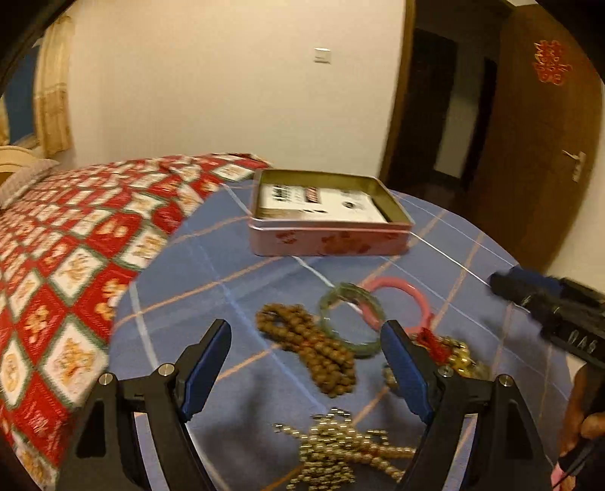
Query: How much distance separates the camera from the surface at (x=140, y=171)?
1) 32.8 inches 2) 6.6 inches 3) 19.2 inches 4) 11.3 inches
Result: 3
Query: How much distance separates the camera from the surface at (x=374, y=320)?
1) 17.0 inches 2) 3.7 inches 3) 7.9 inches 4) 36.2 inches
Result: 3
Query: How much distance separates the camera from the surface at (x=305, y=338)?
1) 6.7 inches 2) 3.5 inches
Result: 1
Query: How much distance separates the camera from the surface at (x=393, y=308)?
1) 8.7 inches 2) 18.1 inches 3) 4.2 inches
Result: 1
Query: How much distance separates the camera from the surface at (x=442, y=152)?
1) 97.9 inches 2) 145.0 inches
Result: 1
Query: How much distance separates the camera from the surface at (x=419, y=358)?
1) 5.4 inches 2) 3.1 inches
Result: 2
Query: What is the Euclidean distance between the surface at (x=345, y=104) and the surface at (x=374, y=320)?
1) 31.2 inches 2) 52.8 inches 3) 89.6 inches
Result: 2
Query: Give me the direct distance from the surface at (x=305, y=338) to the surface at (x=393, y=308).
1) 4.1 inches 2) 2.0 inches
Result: 1
